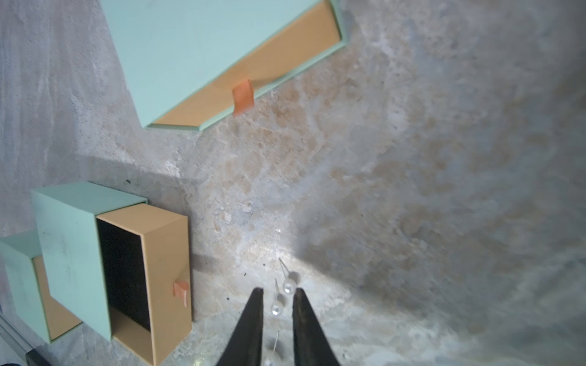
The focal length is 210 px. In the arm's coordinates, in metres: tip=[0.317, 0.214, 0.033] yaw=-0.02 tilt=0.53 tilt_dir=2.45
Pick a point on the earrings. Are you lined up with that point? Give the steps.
Earrings: at (288, 287)
Spot straight below the gripper: (298, 274)
Gap right in the image ≈ -0.006 m
Gap up in the image ≈ -0.009 m
Image right, in the arm's axes = (cos(yaw), sin(yaw)) = (cos(-0.02), sin(-0.02)) = (1.000, -0.020)
Image up, in the arm's axes = (-sin(yaw), cos(yaw)) = (0.020, 1.000)
Move = gap right × image right + gap up × image up = -0.006 × (1.000, -0.020) + (-0.009) × (0.020, 1.000) = (-0.006, -0.009) m
Goal = tip + move = (0.317, 0.214) + (-0.006, -0.009) = (0.311, 0.205) m
Distance to move = √((-0.006)² + (-0.009)²) = 0.011 m
Lined up (within 0.02 m)? 0.011 < 0.02, so yes
